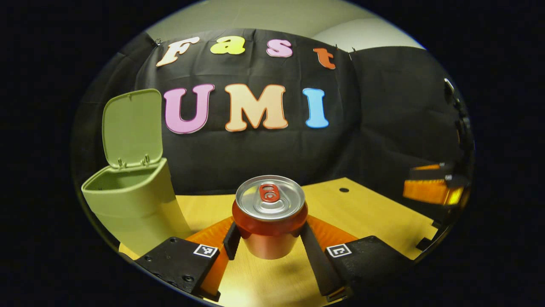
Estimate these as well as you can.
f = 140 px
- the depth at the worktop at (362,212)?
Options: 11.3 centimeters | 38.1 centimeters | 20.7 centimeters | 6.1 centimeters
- 38.1 centimeters
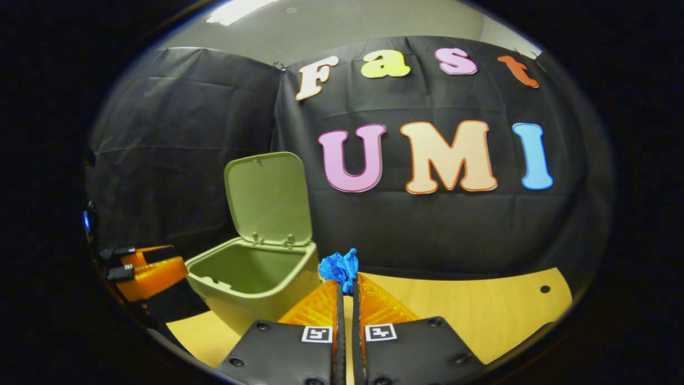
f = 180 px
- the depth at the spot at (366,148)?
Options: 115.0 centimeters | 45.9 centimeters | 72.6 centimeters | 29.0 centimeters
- 72.6 centimeters
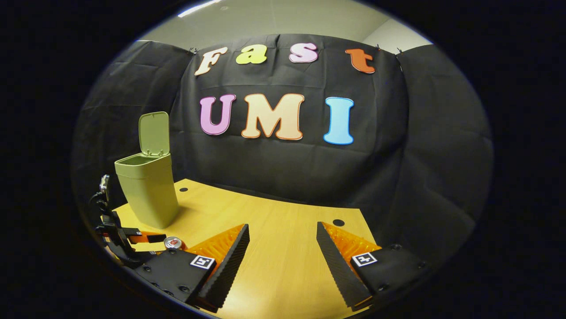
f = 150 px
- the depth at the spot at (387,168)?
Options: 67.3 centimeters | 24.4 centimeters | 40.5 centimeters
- 67.3 centimeters
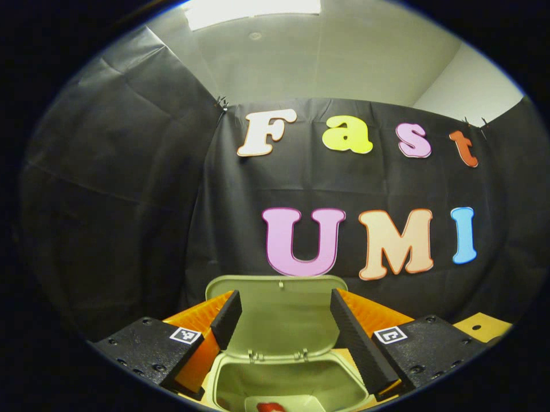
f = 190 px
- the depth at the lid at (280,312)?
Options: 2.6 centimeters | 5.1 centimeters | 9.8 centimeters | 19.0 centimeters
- 19.0 centimeters
